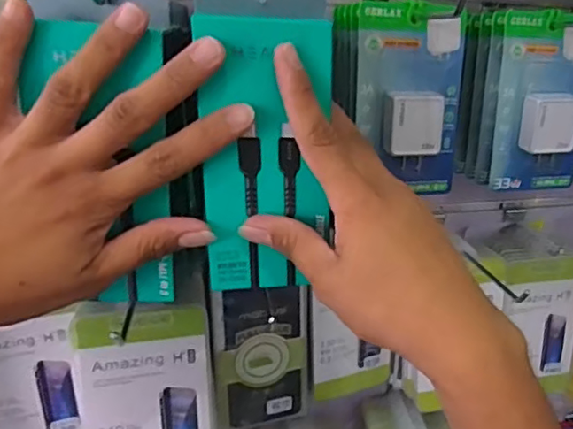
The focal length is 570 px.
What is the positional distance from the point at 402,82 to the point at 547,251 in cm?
23.3

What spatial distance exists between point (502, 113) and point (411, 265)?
23.1 cm

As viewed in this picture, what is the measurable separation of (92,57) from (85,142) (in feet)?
0.133

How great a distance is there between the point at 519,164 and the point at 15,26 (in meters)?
0.358

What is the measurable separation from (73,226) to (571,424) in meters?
0.681

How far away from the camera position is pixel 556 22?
16.68 inches

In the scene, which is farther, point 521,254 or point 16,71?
point 521,254

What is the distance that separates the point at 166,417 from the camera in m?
0.473

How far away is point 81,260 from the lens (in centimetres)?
31.6

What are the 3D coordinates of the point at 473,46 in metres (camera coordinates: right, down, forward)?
(0.166, -0.148, 0.484)

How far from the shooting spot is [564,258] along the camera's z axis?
52.4 cm

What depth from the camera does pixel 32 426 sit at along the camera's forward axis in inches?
21.20

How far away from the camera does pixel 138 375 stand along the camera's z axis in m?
0.462

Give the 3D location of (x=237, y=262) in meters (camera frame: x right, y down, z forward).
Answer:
(-0.025, 0.029, 0.354)

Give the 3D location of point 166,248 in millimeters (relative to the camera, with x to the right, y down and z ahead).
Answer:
(-62, 19, 336)

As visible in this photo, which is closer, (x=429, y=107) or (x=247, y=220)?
(x=247, y=220)

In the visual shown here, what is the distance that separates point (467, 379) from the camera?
26.1 cm

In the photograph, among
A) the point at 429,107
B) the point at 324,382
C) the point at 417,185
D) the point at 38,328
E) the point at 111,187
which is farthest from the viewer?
the point at 324,382

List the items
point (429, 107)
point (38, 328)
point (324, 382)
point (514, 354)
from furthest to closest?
point (324, 382) → point (38, 328) → point (429, 107) → point (514, 354)

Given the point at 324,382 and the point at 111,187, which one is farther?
the point at 324,382

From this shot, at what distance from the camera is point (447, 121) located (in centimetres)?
44.4

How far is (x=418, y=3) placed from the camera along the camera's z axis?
40.9 cm

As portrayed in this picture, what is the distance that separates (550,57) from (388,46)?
0.137 meters
